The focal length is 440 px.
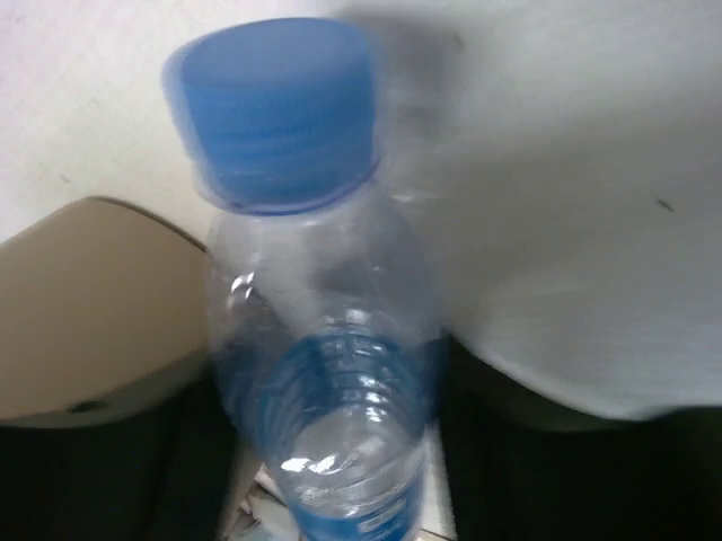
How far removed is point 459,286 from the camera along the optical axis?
5.13 inches

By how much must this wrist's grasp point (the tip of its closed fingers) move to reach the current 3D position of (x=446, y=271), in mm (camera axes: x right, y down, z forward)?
(31, -18, -21)

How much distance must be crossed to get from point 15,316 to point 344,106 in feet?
0.455

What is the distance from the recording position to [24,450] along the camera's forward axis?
4.7cm

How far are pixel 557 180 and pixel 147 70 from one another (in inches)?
4.58

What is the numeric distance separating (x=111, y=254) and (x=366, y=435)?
12.6cm

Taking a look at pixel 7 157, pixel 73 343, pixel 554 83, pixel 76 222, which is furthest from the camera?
pixel 7 157

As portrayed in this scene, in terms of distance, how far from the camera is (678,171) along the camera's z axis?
0.081 meters

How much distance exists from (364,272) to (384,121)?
0.134 feet

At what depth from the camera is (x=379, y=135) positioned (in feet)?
0.348

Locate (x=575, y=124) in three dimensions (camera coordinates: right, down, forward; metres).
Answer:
(0.041, -0.029, 0.083)

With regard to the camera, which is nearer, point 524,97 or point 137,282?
point 524,97

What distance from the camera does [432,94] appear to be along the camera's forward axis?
0.093 m

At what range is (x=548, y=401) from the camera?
0.262 ft

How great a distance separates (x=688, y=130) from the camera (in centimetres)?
7.5

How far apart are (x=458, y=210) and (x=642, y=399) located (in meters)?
0.079

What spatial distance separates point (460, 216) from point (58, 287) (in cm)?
14.6

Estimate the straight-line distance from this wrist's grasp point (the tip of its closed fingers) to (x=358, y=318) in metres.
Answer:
0.028

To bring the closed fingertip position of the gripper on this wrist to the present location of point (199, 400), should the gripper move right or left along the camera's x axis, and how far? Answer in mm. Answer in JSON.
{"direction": "left", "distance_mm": 27}

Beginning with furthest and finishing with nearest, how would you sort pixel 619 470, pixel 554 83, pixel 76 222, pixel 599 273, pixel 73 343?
pixel 76 222
pixel 73 343
pixel 599 273
pixel 554 83
pixel 619 470

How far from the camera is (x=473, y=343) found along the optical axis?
0.481ft

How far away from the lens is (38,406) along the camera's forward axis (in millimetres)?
138

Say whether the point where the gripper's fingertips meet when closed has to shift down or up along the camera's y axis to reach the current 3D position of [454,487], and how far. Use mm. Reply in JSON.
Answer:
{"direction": "down", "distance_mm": 28}

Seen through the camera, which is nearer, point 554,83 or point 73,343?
point 554,83

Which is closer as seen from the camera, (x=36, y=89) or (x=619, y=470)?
(x=619, y=470)

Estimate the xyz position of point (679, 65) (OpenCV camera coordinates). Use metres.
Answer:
(0.051, -0.034, 0.070)

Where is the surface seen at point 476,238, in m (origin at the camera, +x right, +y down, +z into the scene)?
(0.030, -0.010, 0.115)
